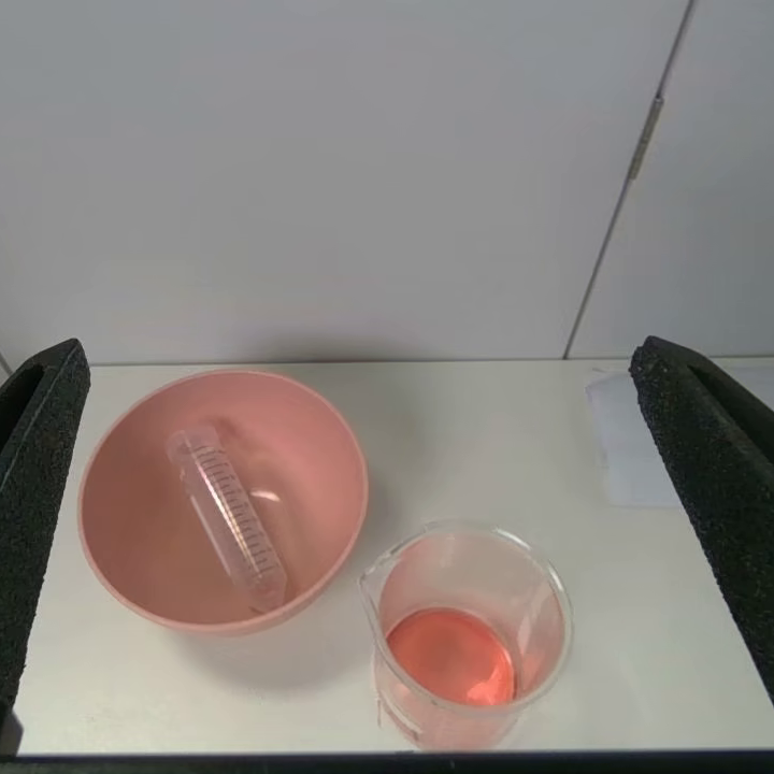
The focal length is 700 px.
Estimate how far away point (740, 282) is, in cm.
42.1
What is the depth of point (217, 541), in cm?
37.8
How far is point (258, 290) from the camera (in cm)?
43.9
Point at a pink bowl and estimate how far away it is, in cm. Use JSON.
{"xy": [290, 444], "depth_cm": 41.4}
